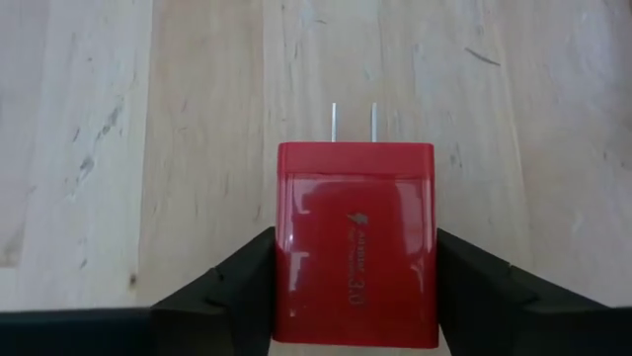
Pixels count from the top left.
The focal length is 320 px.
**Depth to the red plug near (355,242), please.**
I'd say 8.6 centimeters.

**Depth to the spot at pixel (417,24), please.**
I'd say 11.0 centimeters.

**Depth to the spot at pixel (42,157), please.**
I'd say 11.5 centimeters.

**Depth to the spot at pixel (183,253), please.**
I'd say 10.8 centimeters.

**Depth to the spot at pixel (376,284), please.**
I'd say 8.4 centimeters.

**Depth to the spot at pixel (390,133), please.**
I'd say 10.8 centimeters.

